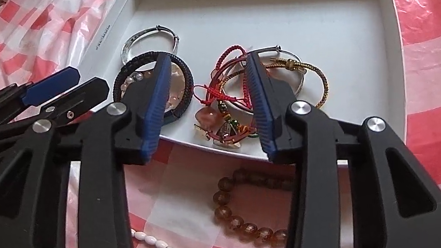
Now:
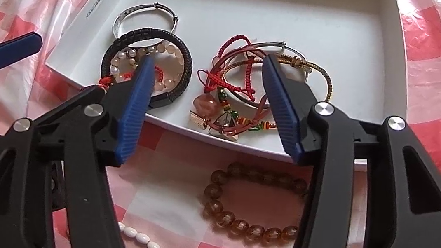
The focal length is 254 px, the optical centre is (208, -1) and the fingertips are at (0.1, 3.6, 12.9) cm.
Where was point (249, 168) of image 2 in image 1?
[252, 174]
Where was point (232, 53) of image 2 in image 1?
[228, 64]
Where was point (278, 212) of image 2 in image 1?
[284, 214]
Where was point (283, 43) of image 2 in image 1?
[277, 47]
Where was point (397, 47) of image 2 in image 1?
[394, 33]
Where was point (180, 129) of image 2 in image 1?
[186, 143]
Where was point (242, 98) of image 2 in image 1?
[241, 106]
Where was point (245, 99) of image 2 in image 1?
[243, 108]
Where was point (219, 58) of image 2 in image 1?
[217, 71]
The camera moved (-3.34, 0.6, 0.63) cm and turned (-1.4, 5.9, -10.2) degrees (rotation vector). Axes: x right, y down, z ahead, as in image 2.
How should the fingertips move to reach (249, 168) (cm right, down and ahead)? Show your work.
Same point in image 1: (252, 174)
Lens distortion: too large to triangulate
Depth ≈ 14.2 cm
Right of the camera ≈ 2.7 cm
Down from the camera ≈ 11.4 cm
From the fingertips = (right, down, depth) - fingertips = (2.7, 11.4, 14.2) - (0.1, 3.6, 12.9) = (2.6, 7.8, 1.3) cm
Would closing now pinch that exact spot? no
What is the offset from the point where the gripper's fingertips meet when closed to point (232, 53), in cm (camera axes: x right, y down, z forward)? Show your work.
Same point in image 1: (228, 64)
Lens distortion: small
Corrected for the turn = (228, 64) rotated by (1.4, -5.9, 10.2) degrees = (191, 58)
Disparity in x = 191 - 232 = -41 px
Pixels from centre = 191 - 208 = -17 px
Depth = (focal length * move right - pixels from centre * move ahead) / disparity = (254 * (-3.34) - (-17) * 0.63) / (-41) = (-848.36 - (-10.71)) / (-41) = -837.65 / (-41) = 20.4 cm
Right of the camera = (x - centre x) * depth / focal length = (232 - 208) * 20.4 / 254 = 1.9 cm
Down from the camera = (y - centre y) * depth / focal length = (53 - (-1)) * 20.4 / 254 = 4.3 cm
From the fingertips = (right, down, depth) - fingertips = (1.9, 4.3, 20.4) - (0.1, 3.6, 12.9) = (1.8, 0.7, 7.5) cm
Would closing now pinch that exact spot? no
